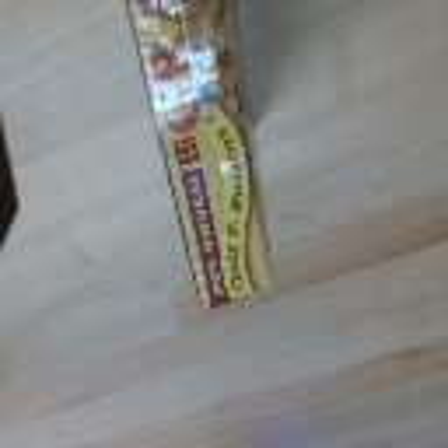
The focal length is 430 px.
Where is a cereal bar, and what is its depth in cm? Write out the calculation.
Pixel: (215, 166)
Opposite edges: (165, 155), (246, 136)
Apparent size = sqrt((246 - 165)^2 + (155 - 136)^2) = 83 px
Actual size ≈ 3.4 cm
Depth = focal length * actual size / apparent size = 430 * 3.4 / 83 = 17.6 cm
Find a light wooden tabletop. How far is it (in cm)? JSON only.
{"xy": [358, 159], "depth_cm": 31.6}
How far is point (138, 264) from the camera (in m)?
0.352
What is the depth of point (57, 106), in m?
0.301
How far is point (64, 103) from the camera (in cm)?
30.0
